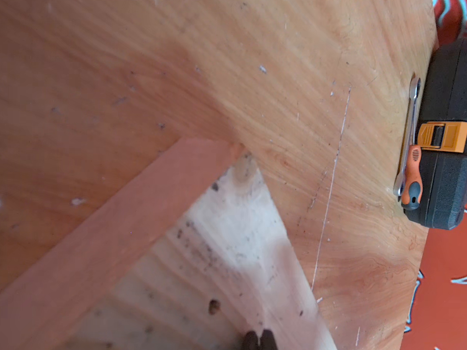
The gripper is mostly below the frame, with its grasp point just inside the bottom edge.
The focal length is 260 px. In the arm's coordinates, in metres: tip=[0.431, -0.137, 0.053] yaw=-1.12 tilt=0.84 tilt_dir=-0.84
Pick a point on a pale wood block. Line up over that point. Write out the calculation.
Pale wood block: pixel (132, 334)
Going straight down, the gripper lands at: (193, 294)
Offset right in the picture ≈ -0.041 m
Offset up in the picture ≈ 0.030 m (measured in the arm's xy plane; from this camera angle, the point appears below the landing spot)
Picture right, in the arm's axes = (cos(yaw), sin(yaw)) = (cos(-1.12), sin(-1.12)) = (0.436, -0.900)
Picture up, in the arm's axes = (-sin(yaw), cos(yaw)) = (0.900, 0.436)
Move = offset right × picture right + offset up × picture up = -0.041 × (0.436, -0.900) + 0.030 × (0.900, 0.436) = (0.009, 0.050) m
New position = tip + move = (0.431, -0.137) + (0.009, 0.050) = (0.440, -0.087) m
Length of the move = √(0.009² + 0.050²) = 0.051 m
Already lined up (within 0.02 m)? 0.051 ≥ 0.02, so no
